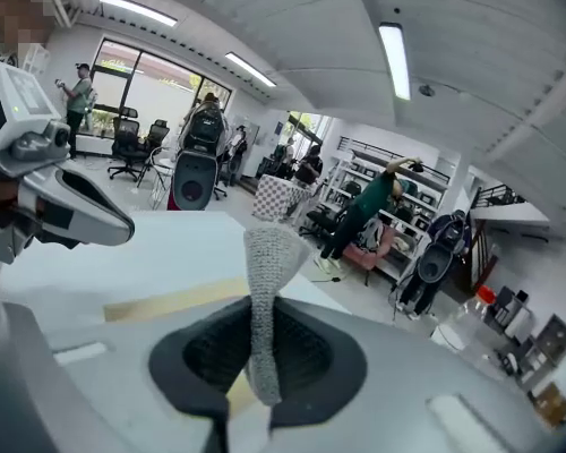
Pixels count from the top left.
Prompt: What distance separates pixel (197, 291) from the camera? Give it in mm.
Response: Roughly 236 mm.

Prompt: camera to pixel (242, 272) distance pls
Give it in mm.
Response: About 393 mm.

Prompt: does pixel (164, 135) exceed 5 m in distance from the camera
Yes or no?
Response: No

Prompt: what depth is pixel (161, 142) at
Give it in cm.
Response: 299.5 cm, roughly.

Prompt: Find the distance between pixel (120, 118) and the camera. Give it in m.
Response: Pixel (120, 118) sits about 1.792 m away.

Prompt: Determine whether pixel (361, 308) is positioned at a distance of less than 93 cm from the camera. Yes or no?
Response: No

